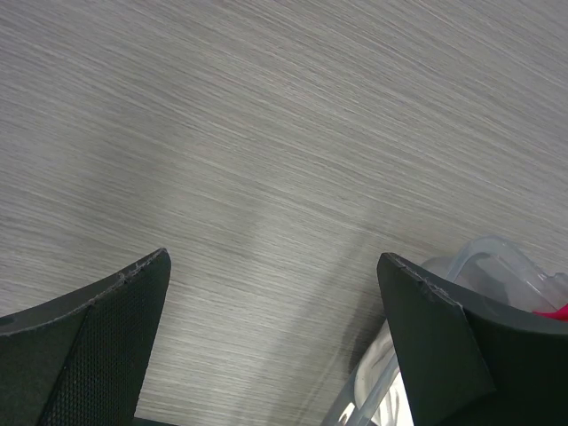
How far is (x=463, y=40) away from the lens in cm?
40.6

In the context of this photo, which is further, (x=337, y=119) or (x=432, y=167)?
(x=432, y=167)

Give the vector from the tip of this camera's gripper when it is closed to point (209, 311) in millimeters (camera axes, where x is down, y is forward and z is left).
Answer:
(70, 168, 65)

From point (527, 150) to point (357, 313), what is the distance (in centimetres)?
29.7

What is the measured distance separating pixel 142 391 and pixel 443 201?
1.170ft

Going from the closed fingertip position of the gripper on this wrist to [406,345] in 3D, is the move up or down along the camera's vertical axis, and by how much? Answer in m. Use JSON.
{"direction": "down", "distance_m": 0.027}

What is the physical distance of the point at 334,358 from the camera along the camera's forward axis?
1.141ft

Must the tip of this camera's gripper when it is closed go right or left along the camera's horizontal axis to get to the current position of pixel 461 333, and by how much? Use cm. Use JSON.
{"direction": "right", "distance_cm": 4.6}

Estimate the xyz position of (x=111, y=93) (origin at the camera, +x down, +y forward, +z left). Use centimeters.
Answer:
(-10.6, 30.2, 15.2)

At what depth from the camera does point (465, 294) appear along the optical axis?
97mm

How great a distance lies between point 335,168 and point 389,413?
0.833ft

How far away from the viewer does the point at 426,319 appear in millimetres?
102

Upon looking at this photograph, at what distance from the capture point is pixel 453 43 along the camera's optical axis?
40.2 centimetres

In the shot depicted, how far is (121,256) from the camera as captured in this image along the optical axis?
29.9 cm

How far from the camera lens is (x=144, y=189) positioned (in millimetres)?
306

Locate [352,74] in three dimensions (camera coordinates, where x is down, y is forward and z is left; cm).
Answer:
(-14.7, 36.5, -7.2)

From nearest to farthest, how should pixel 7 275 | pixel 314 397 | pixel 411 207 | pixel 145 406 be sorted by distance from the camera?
pixel 7 275
pixel 145 406
pixel 314 397
pixel 411 207

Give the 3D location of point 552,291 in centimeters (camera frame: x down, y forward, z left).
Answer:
(9.4, 42.4, -32.9)

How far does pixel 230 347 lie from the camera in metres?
0.321

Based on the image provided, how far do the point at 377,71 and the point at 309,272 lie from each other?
227 millimetres

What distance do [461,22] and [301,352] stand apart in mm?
415

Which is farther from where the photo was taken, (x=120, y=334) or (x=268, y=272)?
(x=268, y=272)

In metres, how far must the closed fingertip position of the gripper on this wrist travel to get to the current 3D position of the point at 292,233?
0.192

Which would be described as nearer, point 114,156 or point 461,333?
point 461,333

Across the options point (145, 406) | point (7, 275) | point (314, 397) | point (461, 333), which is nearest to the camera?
point (461, 333)

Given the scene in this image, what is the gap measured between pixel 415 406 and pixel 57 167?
31.0 cm

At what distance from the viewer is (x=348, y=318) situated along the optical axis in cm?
35.3
